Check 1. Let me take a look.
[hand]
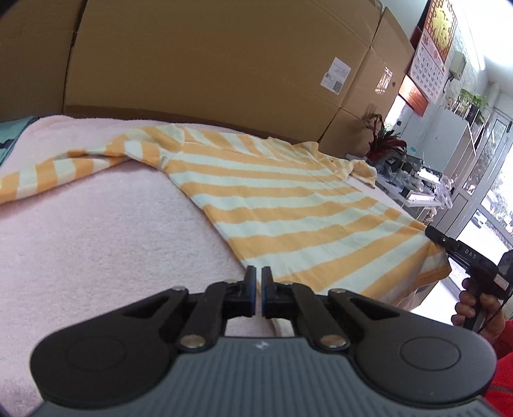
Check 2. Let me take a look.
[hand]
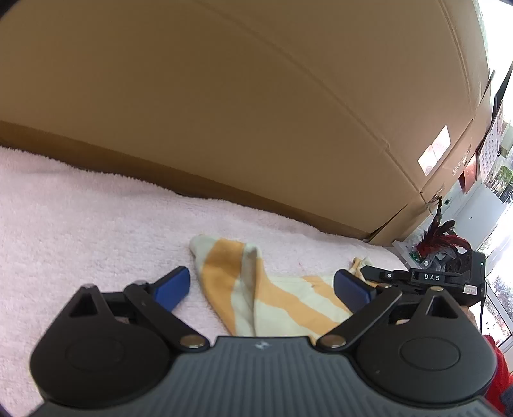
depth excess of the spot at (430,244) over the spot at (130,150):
389mm.
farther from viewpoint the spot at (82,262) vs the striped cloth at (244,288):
The striped cloth at (244,288).
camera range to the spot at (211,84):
171mm.
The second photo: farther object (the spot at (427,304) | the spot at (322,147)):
The spot at (322,147).
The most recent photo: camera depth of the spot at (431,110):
274mm.
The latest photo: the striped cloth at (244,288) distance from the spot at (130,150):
152mm.
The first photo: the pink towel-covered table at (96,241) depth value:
168mm.
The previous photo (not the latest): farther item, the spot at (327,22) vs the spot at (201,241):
The spot at (327,22).
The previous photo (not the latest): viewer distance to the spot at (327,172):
519mm.
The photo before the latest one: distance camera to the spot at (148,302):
80mm.
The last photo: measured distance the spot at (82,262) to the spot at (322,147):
254mm.
